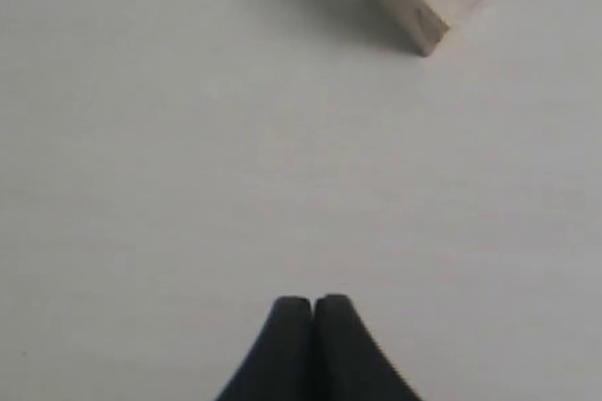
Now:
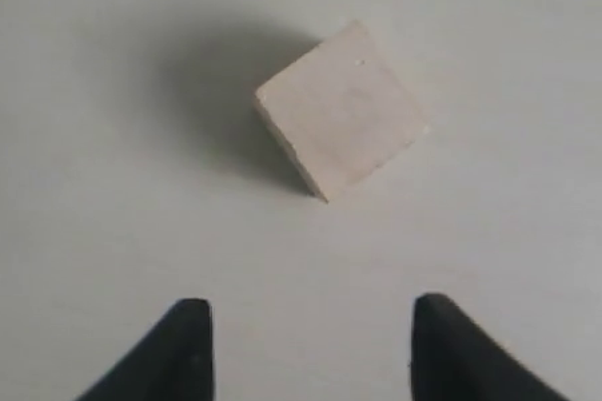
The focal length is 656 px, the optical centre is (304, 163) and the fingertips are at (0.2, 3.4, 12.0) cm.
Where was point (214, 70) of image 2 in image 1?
out of view
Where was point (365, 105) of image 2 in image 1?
out of view
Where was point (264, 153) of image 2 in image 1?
[377, 24]
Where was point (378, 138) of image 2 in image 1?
out of view
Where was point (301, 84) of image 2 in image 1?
out of view
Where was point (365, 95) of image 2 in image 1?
out of view
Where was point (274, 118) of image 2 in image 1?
out of view
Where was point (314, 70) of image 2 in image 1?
out of view
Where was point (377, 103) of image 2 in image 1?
out of view
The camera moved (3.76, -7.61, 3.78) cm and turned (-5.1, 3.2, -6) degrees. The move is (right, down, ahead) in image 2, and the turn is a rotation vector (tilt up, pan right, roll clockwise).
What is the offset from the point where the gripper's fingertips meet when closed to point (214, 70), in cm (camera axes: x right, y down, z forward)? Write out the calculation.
Same point in image 1: out of view, so can't triangulate
Depth ≈ 23.6 cm
Right of the camera = (x - centre x) * depth / focal length = (214 - 304) * 23.6 / 656 = -3.2 cm
Down from the camera = (y - centre y) * depth / focal length = (70 - 163) * 23.6 / 656 = -3.3 cm
Offset = (right, down, depth) - fingertips = (-3.2, -3.3, 23.6) - (0.2, 3.4, 12.0) = (-3.4, -6.7, 11.6) cm
Is that point where the fingertips would close? no
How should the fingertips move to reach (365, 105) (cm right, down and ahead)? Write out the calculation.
Same point in image 1: out of view, so can't triangulate
Depth ≈ 19.9 cm
Right of the camera = (x - centre x) * depth / focal length = (365 - 304) * 19.9 / 656 = 1.9 cm
Down from the camera = (y - centre y) * depth / focal length = (105 - 163) * 19.9 / 656 = -1.8 cm
Offset = (right, down, depth) - fingertips = (1.9, -1.8, 19.9) - (0.2, 3.4, 12.0) = (1.7, -5.2, 7.9) cm
Is that point where the fingertips would close? no
